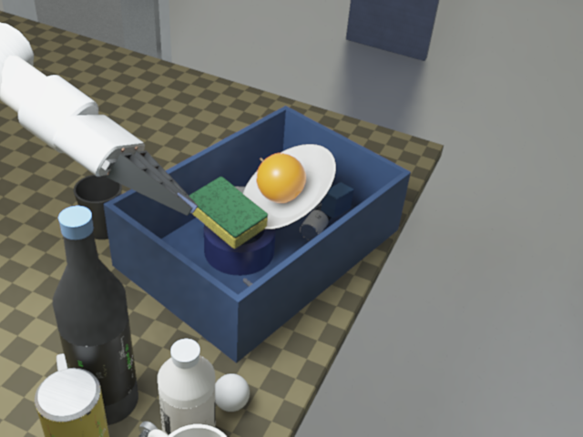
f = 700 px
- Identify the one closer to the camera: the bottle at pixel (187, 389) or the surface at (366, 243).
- The bottle at pixel (187, 389).
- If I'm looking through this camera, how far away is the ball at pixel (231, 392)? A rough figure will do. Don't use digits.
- Eight hundred forty-eight millimetres.
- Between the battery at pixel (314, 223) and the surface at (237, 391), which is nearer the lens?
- The surface at (237, 391).
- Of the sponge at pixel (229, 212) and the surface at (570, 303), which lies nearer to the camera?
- The sponge at pixel (229, 212).
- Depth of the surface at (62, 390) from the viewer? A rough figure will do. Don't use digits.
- Seven hundred forty-one millimetres.
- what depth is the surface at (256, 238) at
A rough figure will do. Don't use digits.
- One thousand one hundred fourteen millimetres.
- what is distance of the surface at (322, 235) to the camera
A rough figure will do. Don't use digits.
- Nine hundred fifty-six millimetres.
